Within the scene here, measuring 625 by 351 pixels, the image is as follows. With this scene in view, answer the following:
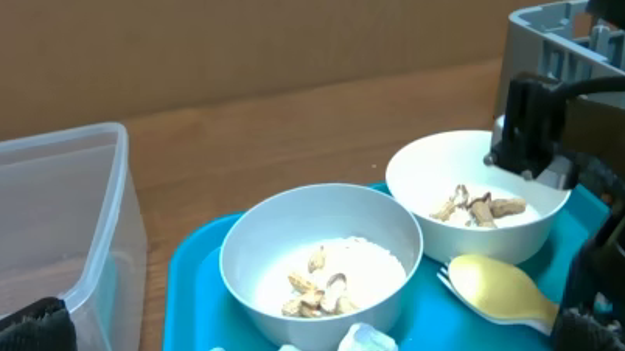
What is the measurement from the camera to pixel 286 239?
0.353 m

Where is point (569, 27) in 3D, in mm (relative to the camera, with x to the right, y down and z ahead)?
(245, -141, 469)

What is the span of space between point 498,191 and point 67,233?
329 mm

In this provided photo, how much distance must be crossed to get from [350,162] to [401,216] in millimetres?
153

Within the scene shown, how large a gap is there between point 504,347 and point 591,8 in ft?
0.617

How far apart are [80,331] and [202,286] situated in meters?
0.127

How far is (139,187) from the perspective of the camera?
1.557 feet

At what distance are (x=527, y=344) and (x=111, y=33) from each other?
509 millimetres

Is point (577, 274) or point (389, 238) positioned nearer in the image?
point (577, 274)

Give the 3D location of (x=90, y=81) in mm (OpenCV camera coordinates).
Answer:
(-259, -110, 585)

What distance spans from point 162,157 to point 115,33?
163 mm

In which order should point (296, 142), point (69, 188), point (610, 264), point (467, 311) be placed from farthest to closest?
point (296, 142), point (69, 188), point (467, 311), point (610, 264)

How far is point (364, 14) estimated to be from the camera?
584mm

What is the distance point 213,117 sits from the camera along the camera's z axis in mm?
583

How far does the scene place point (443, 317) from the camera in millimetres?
304

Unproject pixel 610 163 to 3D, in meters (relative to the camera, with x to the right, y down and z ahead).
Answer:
(0.121, -0.005, 0.203)

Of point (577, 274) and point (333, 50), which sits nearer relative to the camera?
point (577, 274)

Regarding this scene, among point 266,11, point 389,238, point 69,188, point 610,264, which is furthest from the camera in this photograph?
point 266,11

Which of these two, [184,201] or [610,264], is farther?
[184,201]

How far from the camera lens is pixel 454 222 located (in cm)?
35.7

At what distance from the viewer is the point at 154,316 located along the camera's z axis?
338mm

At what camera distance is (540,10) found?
0.453 metres

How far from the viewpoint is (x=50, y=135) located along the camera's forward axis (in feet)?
1.158
